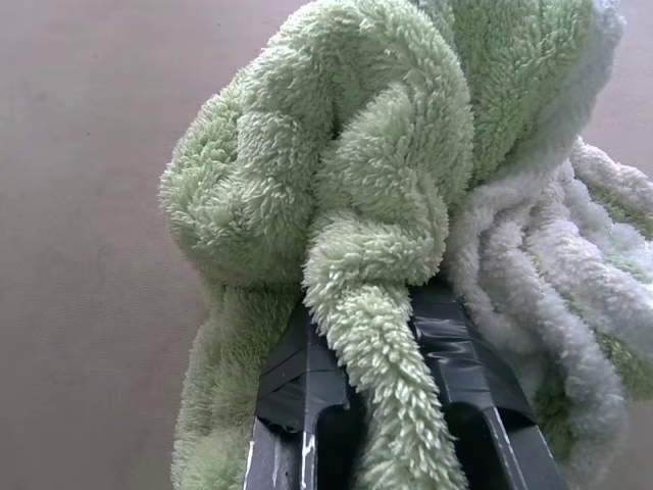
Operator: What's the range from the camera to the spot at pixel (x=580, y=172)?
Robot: ~101 mm.
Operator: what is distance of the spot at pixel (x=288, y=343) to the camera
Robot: ~67 mm.
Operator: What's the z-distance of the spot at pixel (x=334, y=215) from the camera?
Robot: ~72 mm.
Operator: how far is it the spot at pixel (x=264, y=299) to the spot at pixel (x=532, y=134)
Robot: ~64 mm.
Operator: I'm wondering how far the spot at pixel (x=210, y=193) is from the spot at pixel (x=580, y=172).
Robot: ~90 mm.
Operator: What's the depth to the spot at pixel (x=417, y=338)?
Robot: ~62 mm.
